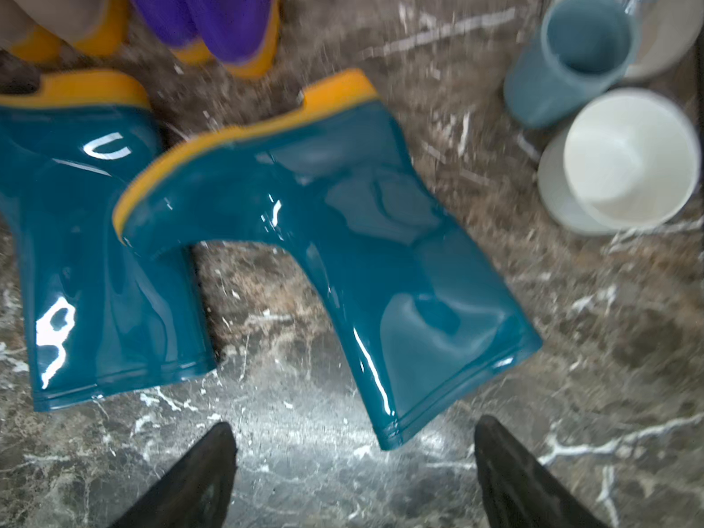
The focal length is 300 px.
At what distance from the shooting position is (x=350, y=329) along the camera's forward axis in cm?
24.7

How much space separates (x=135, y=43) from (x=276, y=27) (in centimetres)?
16.0

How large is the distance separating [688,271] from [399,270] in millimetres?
291

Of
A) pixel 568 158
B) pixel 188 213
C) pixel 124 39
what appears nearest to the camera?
pixel 188 213

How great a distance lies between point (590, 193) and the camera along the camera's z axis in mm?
290

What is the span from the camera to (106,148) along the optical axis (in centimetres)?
27.3

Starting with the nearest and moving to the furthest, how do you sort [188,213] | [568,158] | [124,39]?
[188,213] → [568,158] → [124,39]

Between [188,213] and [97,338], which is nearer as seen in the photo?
[188,213]

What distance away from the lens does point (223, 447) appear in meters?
0.086

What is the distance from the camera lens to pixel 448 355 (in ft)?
0.812

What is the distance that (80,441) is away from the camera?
0.986 feet

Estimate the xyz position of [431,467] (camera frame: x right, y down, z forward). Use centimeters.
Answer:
(7.7, 18.1, 28.7)

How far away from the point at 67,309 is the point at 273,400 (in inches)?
7.91

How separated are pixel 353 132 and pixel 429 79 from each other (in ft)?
0.405

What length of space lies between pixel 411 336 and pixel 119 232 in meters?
0.240

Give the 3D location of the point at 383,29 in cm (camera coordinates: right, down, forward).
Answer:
(3.4, -23.3, 31.9)

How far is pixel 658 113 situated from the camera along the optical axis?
0.251 meters

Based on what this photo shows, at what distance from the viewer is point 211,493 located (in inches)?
3.21

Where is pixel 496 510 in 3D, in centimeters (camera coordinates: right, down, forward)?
(3.9, 6.2, 8.1)

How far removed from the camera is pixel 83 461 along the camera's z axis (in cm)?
29.9

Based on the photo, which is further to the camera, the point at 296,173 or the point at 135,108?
the point at 135,108

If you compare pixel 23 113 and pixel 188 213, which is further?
pixel 23 113

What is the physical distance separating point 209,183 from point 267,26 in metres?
0.172
